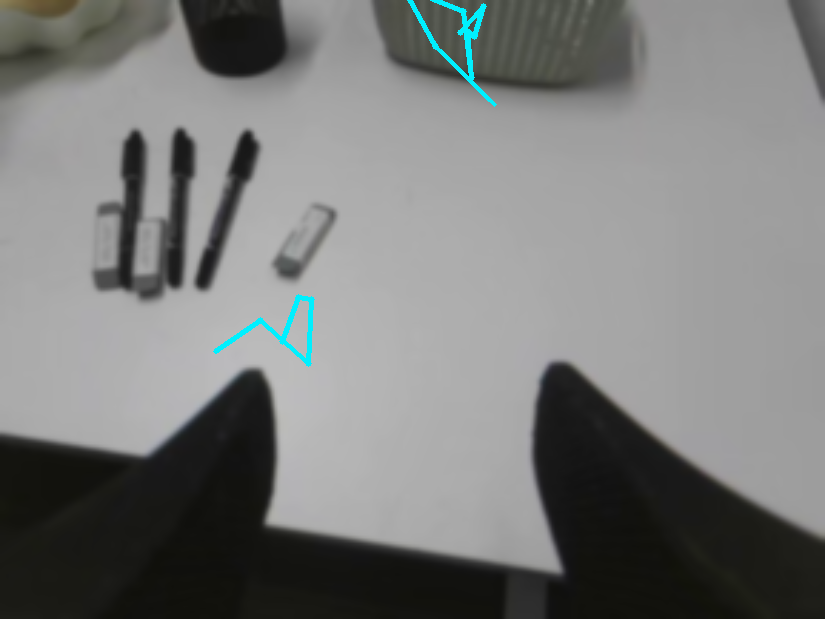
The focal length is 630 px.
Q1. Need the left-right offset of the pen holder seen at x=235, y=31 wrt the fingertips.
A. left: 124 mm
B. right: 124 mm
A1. A.

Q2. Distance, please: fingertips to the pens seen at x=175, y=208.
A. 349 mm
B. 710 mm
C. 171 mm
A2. A.

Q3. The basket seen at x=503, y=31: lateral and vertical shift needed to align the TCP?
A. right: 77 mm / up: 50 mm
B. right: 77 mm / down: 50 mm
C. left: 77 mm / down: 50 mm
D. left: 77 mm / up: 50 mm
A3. A.

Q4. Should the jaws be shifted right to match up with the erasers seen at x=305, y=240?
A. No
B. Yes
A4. A.

